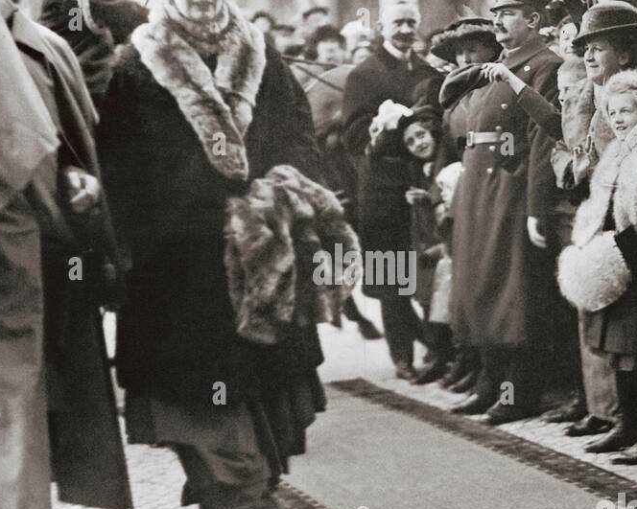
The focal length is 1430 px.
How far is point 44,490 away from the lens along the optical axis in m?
3.91

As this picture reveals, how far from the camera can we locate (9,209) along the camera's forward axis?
152 inches

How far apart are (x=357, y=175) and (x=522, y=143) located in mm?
594

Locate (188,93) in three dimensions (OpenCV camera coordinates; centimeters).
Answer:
(-37, -45, 406)

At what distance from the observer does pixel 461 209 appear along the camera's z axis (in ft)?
16.0

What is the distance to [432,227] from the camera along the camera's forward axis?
4.85 meters

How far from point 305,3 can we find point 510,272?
122 cm

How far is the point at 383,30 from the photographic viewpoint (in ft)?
15.0

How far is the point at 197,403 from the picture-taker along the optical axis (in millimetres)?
4132

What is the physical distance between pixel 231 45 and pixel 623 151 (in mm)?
1338

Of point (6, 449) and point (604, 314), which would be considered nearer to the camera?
point (6, 449)

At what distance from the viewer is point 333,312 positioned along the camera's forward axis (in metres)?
4.24

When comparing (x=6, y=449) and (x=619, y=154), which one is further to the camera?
(x=619, y=154)

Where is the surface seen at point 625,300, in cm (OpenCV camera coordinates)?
(100, 15, 460)

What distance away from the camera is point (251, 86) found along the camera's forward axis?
163 inches

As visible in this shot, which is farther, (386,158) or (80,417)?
(386,158)

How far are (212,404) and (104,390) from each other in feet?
1.04

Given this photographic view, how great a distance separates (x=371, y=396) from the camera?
15.5 feet

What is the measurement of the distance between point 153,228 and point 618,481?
5.32 ft

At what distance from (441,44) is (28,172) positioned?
4.88ft

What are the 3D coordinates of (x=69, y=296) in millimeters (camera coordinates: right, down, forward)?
(-693, 118, 3994)
